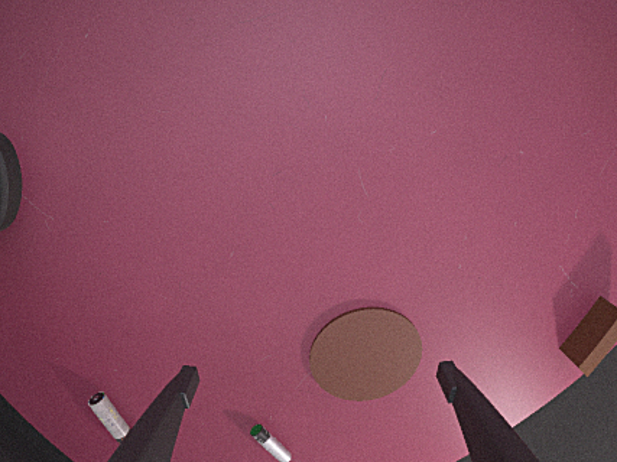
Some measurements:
The camera's distance to the point at (363, 61) comes out to 19.8 cm.
The depth of the battery at (270, 443) is 26.5 cm.
The depth of the block at (594, 335) is 22.9 cm.
